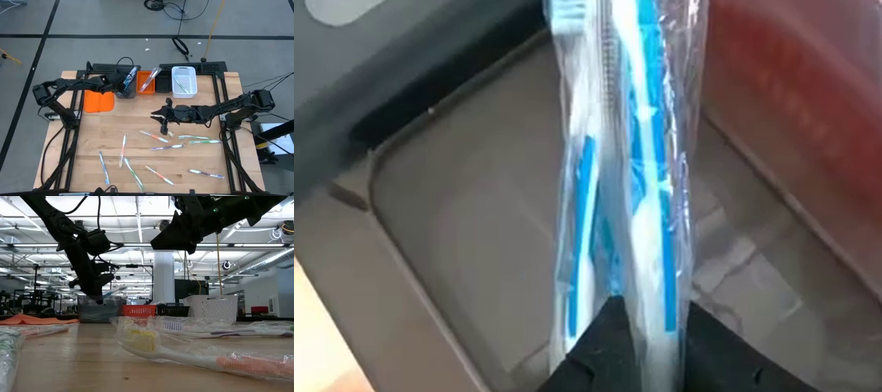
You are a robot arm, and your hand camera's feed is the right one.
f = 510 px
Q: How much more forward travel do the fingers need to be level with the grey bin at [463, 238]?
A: Ignoring sideways offset, the grey bin at [463, 238] is ahead of the fingertips along the gripper's pointing direction by 7.3 cm.
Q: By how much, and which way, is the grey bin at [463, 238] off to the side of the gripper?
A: In the left-right direction, the grey bin at [463, 238] is displaced from the claw by 6.2 cm to the left.
